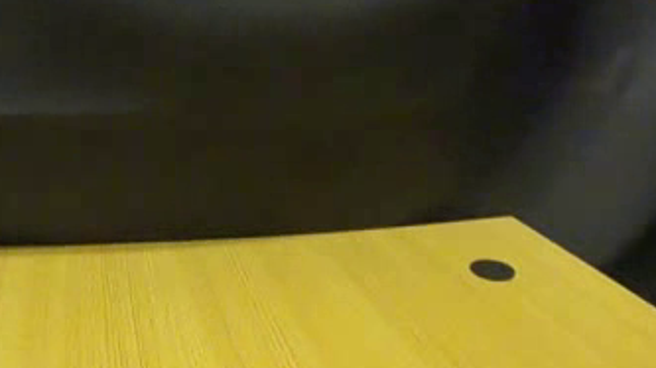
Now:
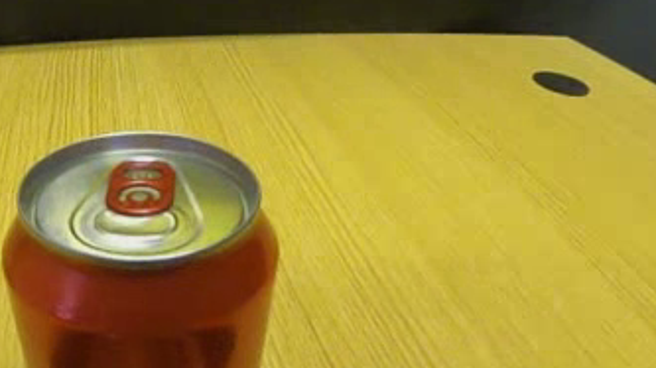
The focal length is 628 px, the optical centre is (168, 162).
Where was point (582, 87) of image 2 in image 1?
[509, 271]
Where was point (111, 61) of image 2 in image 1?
[146, 264]
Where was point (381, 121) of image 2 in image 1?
[346, 317]
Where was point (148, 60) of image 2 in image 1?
[174, 263]
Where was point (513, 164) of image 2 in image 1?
[440, 348]
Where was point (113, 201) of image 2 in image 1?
out of view
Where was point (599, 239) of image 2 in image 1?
out of view
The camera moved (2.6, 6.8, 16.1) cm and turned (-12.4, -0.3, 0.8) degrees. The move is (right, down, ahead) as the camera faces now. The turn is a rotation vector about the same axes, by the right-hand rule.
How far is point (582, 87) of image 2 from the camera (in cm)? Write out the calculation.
Match in image 1: (509, 271)
Lens distortion: too large to triangulate
Depth ~ 44.5 cm
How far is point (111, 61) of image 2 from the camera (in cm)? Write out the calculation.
Match in image 1: (146, 264)
Lens distortion: too large to triangulate
Depth ~ 47.8 cm
